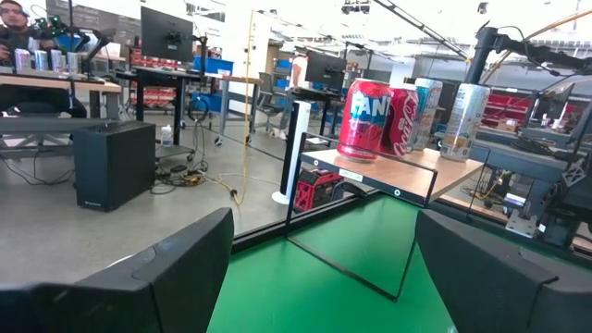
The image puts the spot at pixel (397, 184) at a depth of 38.3 cm.
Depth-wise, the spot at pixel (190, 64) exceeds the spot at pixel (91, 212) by 126.0 cm.
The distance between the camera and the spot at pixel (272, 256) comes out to 43.9 cm.
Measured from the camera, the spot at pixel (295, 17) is 447.0 cm away.
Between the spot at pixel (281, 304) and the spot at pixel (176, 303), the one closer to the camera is the spot at pixel (176, 303).
